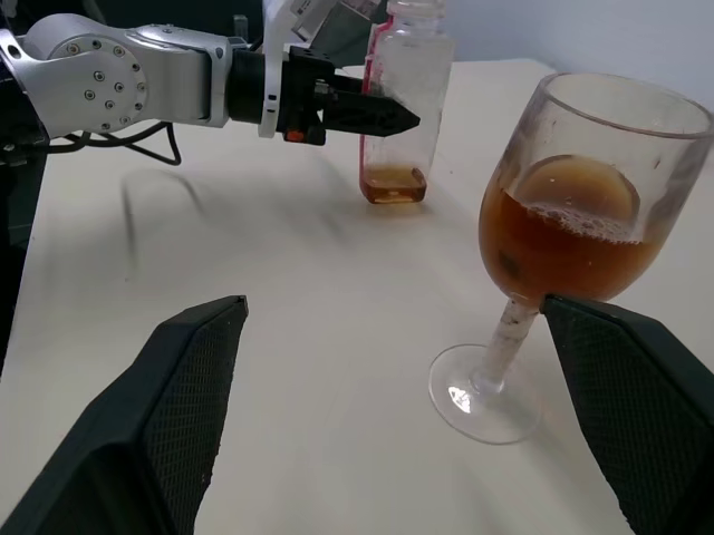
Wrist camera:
### Which of the amber drink at (563, 240) and the spot at (211, 254) is at the greater distance from the camera?
the spot at (211, 254)

### Estimate the distance from the camera to the spot at (204, 448). Measure in centimetres.
7.5 cm

### Give me the range from the camera to the spot at (377, 89). Measure in centimetres.
30.4 cm

### Identify the one closer to the camera: the spot at (148, 347) or the spot at (550, 214).
the spot at (148, 347)

